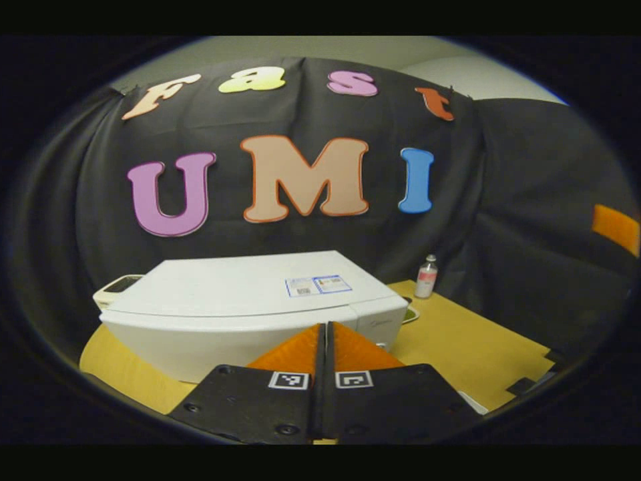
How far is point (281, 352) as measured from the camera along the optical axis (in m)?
0.102

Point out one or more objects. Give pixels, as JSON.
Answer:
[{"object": "white microwave", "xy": [242, 304]}, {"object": "small bottle", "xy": [426, 276]}, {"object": "yellow table", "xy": [469, 347]}]

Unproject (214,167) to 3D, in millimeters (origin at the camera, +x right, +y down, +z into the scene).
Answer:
(-313, -247, 542)

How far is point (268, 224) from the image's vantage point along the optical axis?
0.637 metres

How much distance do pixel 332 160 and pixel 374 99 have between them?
1.112 feet

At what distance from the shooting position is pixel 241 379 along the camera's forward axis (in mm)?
65

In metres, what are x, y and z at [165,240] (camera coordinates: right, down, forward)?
(-0.503, -0.003, 0.559)

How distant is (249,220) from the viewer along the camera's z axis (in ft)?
2.029

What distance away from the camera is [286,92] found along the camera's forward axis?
0.537 meters

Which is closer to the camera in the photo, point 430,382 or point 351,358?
point 430,382

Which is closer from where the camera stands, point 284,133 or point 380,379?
point 380,379

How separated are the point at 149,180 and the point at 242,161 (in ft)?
1.031

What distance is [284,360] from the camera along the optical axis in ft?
0.303

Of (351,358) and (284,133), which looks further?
(284,133)

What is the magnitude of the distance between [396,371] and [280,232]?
0.612 metres

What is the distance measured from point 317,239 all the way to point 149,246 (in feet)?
1.906

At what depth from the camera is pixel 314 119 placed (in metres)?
0.569

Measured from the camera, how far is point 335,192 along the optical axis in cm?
64.7
